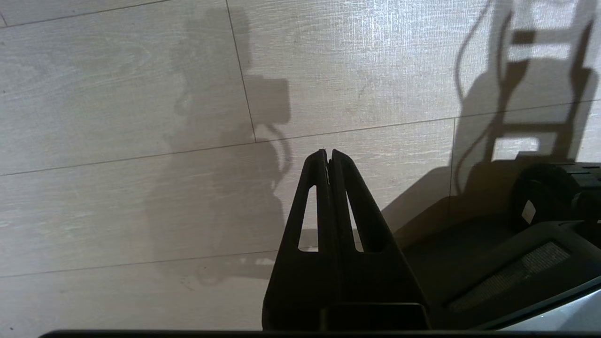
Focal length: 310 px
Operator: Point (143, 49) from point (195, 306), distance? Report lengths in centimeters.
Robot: 46.4 centimeters
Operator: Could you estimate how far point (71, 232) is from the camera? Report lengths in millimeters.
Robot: 522 millimeters
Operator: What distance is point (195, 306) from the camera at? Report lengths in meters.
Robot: 0.590 meters
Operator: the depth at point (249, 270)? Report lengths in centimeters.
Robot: 54.7 centimeters
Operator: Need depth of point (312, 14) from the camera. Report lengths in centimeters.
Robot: 37.6 centimeters
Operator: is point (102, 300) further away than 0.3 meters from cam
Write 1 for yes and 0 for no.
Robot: 1
